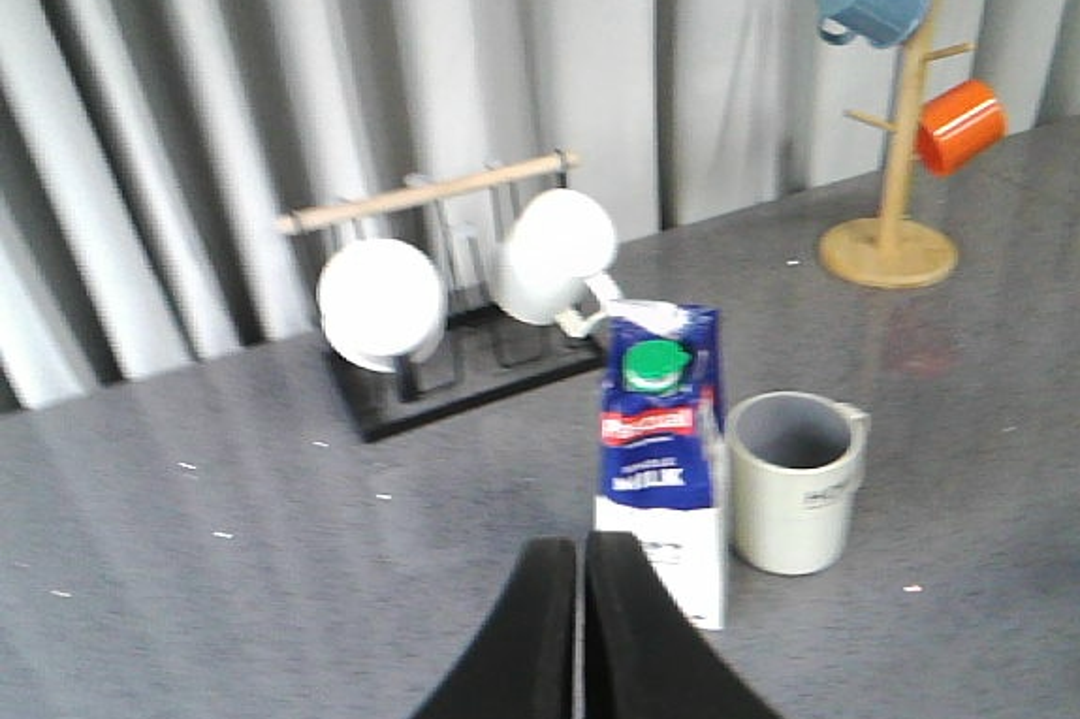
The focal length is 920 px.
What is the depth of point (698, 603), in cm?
56.9
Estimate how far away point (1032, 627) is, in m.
0.579
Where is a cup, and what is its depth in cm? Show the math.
Pixel: (796, 447)
Edge pixels: (797, 392), (797, 573)
Span in the image = 573 - 392 = 181 px
Actual span: about 12.1 cm
Distance from the camera = focal length * actual span / span in the image = 920 * 12.1 / 181 = 61.5 cm
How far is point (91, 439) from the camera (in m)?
0.772
